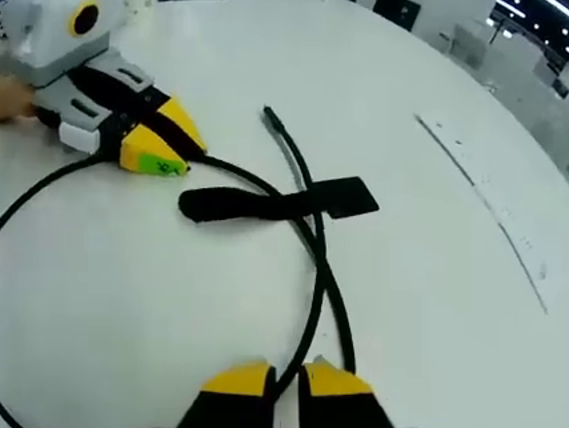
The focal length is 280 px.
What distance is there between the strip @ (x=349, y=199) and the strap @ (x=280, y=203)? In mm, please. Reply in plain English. Roughly 57mm in a straight line.
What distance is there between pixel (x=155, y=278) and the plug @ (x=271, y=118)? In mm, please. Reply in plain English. Roughly 170mm in a straight line.
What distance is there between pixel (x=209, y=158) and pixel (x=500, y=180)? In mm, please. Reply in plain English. Roughly 373mm in a straight line.
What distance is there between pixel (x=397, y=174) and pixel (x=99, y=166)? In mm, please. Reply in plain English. Roughly 254mm in a straight line.
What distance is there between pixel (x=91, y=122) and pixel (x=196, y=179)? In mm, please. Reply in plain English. Roughly 87mm in a straight line.
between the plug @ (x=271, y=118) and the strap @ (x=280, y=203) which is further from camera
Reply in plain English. the plug
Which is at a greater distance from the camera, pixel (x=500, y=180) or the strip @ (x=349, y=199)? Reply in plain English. The farther one is pixel (x=500, y=180).
